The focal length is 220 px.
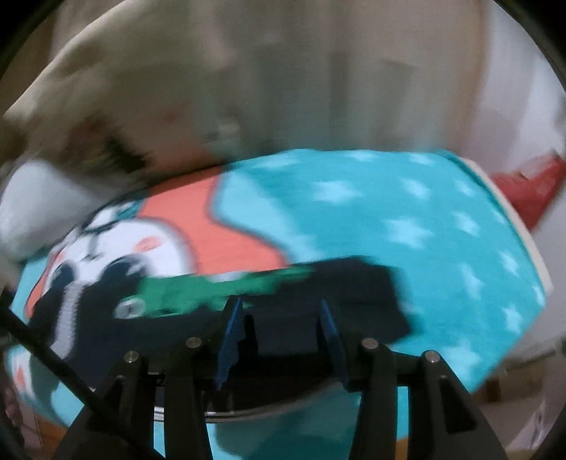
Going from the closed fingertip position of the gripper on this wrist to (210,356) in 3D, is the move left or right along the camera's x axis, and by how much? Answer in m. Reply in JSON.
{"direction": "left", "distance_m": 0.028}

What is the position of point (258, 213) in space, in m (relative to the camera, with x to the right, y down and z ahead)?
(-0.026, -0.037, 0.264)

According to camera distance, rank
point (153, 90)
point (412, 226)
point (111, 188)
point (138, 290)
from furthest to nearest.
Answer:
1. point (111, 188)
2. point (412, 226)
3. point (138, 290)
4. point (153, 90)

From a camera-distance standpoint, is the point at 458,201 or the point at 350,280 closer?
the point at 350,280

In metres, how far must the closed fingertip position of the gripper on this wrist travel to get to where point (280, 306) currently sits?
0.051

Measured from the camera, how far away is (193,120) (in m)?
0.216

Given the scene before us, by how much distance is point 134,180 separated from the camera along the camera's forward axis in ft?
0.914

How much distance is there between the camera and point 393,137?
32.8cm

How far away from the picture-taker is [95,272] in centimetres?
22.3

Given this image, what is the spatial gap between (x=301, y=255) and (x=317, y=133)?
0.213 m

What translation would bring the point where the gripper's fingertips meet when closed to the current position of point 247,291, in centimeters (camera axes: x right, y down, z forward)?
(-3.1, 0.7, 6.5)

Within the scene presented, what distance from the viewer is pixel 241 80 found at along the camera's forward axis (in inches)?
8.63

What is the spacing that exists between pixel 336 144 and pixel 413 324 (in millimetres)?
302

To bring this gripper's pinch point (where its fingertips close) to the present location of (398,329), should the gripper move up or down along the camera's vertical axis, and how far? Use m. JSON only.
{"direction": "down", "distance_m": 0.041}

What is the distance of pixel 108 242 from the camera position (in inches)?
9.82

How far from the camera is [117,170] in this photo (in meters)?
0.230

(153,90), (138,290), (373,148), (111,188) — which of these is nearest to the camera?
(153,90)

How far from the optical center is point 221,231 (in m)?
0.250

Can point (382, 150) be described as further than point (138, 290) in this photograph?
Yes

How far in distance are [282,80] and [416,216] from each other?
26.1 centimetres

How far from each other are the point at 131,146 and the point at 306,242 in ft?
0.813

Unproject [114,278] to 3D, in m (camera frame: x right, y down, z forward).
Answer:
(-0.214, 0.045, 0.218)

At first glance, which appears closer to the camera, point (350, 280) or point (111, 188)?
point (350, 280)

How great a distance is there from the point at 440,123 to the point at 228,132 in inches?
15.72

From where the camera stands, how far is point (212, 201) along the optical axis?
0.905 feet

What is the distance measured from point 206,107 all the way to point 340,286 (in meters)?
0.251

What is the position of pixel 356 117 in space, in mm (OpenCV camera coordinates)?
(123, -205, 295)
